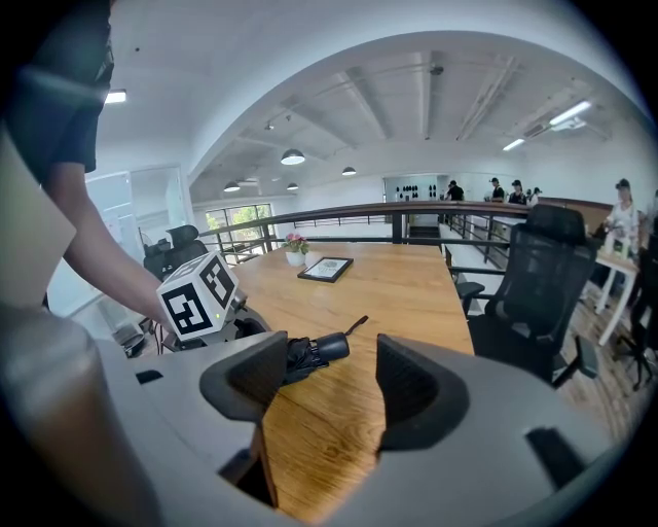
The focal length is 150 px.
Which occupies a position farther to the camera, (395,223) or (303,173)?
(303,173)

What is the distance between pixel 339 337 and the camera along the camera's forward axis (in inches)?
8.39

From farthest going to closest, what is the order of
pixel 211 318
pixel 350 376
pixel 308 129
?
pixel 308 129, pixel 350 376, pixel 211 318

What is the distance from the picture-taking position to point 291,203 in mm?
6284

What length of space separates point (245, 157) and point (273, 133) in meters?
1.522

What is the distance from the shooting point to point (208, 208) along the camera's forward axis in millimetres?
4418

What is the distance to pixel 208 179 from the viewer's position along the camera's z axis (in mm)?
4099

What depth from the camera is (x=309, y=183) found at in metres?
5.871

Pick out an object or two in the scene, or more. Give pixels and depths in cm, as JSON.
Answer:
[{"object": "umbrella", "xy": [309, 355], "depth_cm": 19.9}]

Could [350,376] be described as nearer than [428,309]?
Yes

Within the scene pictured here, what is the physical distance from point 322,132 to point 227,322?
5.206 meters

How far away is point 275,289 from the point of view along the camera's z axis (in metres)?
0.499

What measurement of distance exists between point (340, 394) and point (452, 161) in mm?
6512

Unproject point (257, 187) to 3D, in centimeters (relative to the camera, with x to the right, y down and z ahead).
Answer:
(-284.1, -283.9, 533.2)

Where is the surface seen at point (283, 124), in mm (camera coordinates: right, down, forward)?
(-1198, -3435, 3033)

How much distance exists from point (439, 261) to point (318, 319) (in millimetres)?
524

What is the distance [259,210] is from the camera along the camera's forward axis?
582.9 cm

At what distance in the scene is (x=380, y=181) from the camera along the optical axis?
5.267m
